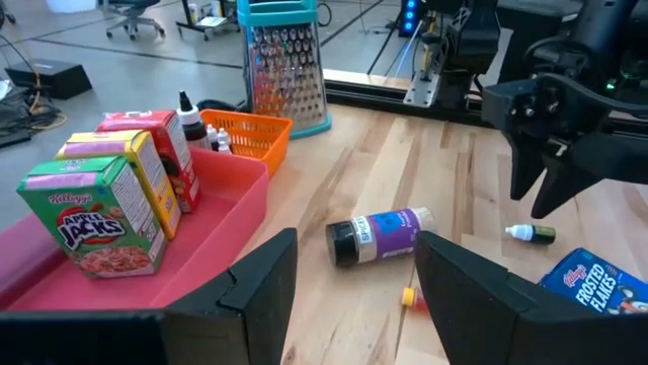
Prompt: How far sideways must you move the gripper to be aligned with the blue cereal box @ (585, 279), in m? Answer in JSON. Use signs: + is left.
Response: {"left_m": -0.219}

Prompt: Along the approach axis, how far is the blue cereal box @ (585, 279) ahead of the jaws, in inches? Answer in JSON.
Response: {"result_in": 5.8}

